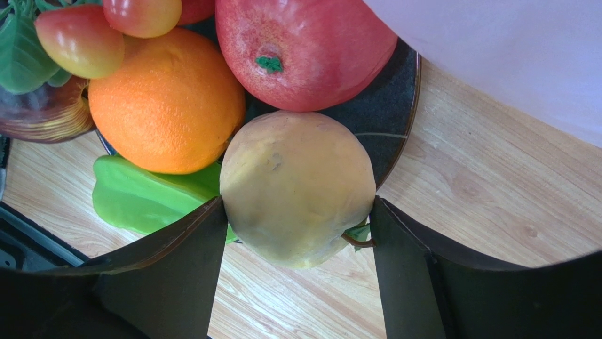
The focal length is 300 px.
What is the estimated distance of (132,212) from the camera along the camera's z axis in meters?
0.17

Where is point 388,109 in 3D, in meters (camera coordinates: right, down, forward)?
(0.049, -0.032, 0.162)

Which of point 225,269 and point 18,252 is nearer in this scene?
point 225,269

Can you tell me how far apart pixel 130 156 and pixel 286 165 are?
0.08 metres

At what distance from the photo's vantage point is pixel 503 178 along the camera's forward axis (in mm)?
181

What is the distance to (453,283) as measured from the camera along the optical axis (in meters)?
0.06

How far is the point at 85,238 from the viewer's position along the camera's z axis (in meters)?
0.30

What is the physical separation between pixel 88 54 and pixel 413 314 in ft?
0.45

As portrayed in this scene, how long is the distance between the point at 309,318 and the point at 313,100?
0.21 m

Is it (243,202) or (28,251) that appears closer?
(243,202)

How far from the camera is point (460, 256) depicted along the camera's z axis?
0.237 ft

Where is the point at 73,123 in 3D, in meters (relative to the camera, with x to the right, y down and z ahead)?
(-0.113, -0.023, 0.151)

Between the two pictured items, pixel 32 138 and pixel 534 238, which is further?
pixel 534 238

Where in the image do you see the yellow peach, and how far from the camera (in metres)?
(297, 183), 0.117 metres

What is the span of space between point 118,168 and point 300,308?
0.599 ft

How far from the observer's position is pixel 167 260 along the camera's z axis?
0.261 ft

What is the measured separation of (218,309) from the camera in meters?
0.29

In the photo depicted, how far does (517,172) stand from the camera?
178 millimetres
